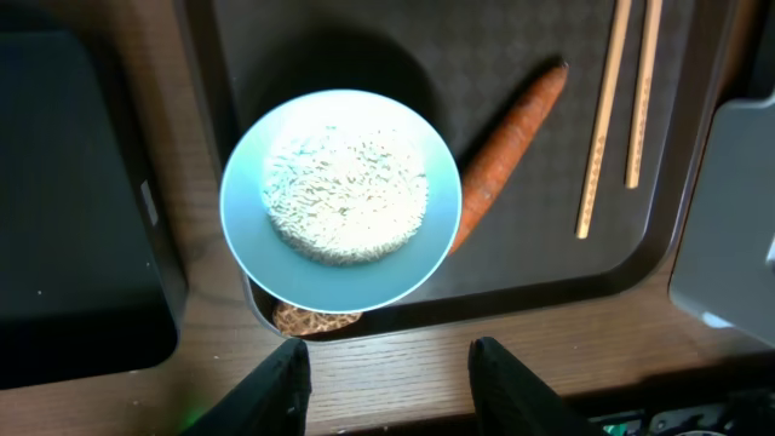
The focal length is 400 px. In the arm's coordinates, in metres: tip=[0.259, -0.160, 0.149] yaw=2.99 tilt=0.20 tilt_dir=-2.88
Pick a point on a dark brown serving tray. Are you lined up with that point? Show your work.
Dark brown serving tray: pixel (448, 55)
Where the gripper would land: (344, 187)
Offset right in the picture ~ 0.062 m
Offset up in the picture ~ 0.071 m
Picture right, in the arm's axes = (cos(yaw), sin(yaw)) = (cos(2.99), sin(2.99)) = (-0.989, 0.151)
Picture up, in the arm's axes = (-sin(yaw), cos(yaw)) = (-0.151, -0.989)
Move = offset right * picture right + offset up * picture up = 0.062 * (-0.989, 0.151) + 0.071 * (-0.151, -0.989) = (-0.072, -0.061) m
Target = tip + move = (0.259, -0.160) + (-0.072, -0.061) = (0.187, -0.221) m
Length of the move = sqrt((-0.072)**2 + (-0.061)**2) = 0.094 m
Lined up (within 0.02 m)? 0.094 >= 0.02, so no
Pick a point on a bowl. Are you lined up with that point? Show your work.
Bowl: pixel (334, 290)
Where the gripper would land: (344, 187)
Offset right in the picture ~ -0.008 m
Offset up in the picture ~ -0.055 m
Picture right, in the arm's axes = (cos(yaw), sin(yaw)) = (cos(2.99), sin(2.99)) = (-0.989, 0.151)
Picture up, in the arm's axes = (-sin(yaw), cos(yaw)) = (-0.151, -0.989)
Move = offset right * picture right + offset up * picture up = -0.008 * (-0.989, 0.151) + (-0.055) * (-0.151, -0.989) = (0.016, 0.053) m
Target = tip + move = (0.259, -0.160) + (0.016, 0.053) = (0.275, -0.107) m
Length of the move = sqrt(0.016**2 + 0.053**2) = 0.055 m
Lined up (within 0.02 m)? 0.055 >= 0.02, so no
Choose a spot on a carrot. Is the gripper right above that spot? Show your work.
Carrot: pixel (491, 168)
Where the gripper would land: (344, 187)
Offset right in the picture ~ 0.083 m
Offset up in the picture ~ 0.011 m
Picture right, in the arm's axes = (cos(yaw), sin(yaw)) = (cos(2.99), sin(2.99)) = (-0.989, 0.151)
Picture up, in the arm's axes = (-sin(yaw), cos(yaw)) = (-0.151, -0.989)
Move = offset right * picture right + offset up * picture up = 0.083 * (-0.989, 0.151) + 0.011 * (-0.151, -0.989) = (-0.084, 0.002) m
Target = tip + move = (0.259, -0.160) + (-0.084, 0.002) = (0.175, -0.158) m
Length of the move = sqrt((-0.084)**2 + 0.002**2) = 0.084 m
Lined up (within 0.02 m)? 0.084 >= 0.02, so no
